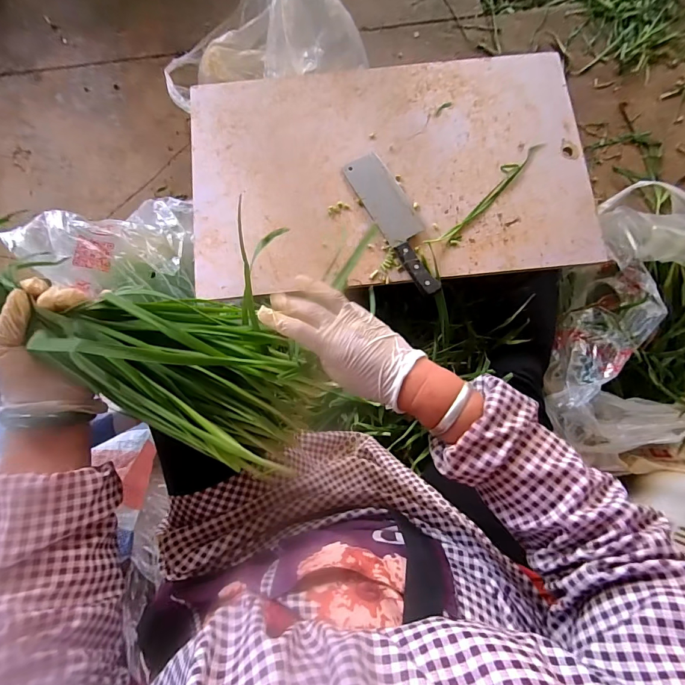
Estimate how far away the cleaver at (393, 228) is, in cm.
61.9
